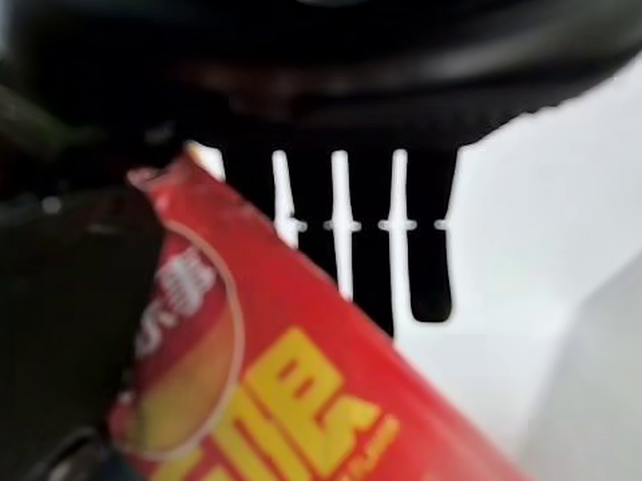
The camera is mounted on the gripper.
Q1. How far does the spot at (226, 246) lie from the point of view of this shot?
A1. About 0.073 meters.

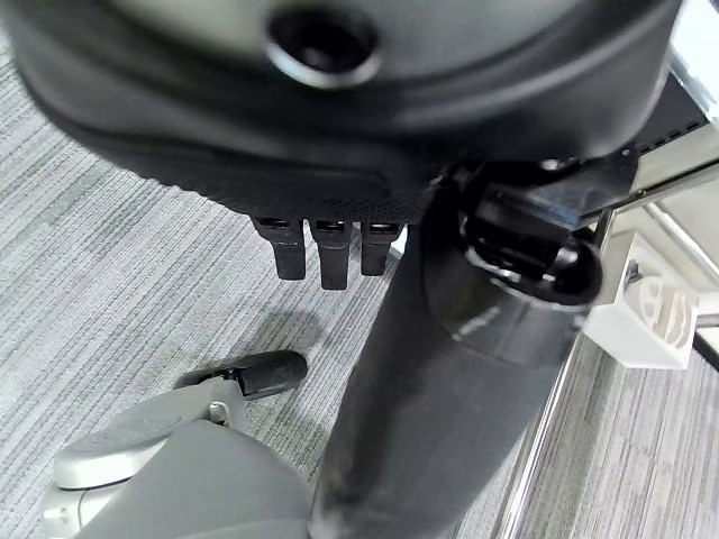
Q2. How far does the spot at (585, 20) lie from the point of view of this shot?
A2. About 0.043 meters.

